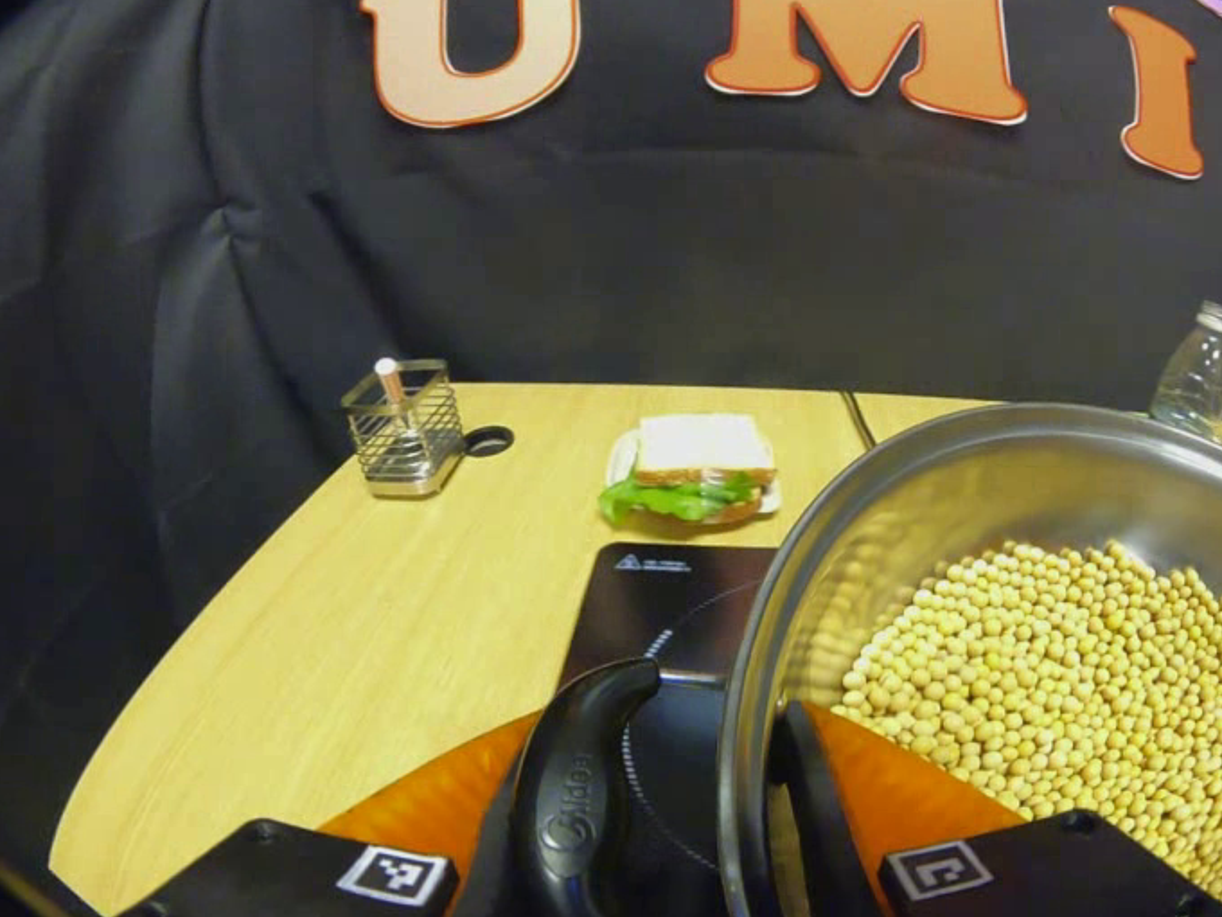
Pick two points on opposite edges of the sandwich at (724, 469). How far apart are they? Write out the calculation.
True size ≈ 10.8 cm
Opposite edges: (631, 469), (775, 469)
Size in pixels = 775 - 631 = 144 px
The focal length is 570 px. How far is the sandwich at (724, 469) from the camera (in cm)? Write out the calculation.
Depth = focal length * true size / size in pixels = 570 * 10.8 / 144 = 42.8 cm
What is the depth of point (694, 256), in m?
0.606
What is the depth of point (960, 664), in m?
0.172
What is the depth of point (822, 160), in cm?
50.5
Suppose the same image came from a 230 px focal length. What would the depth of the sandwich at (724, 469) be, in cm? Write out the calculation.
Depth = focal length * true size / size in pixels = 230 * 10.8 / 144 = 17.2 cm
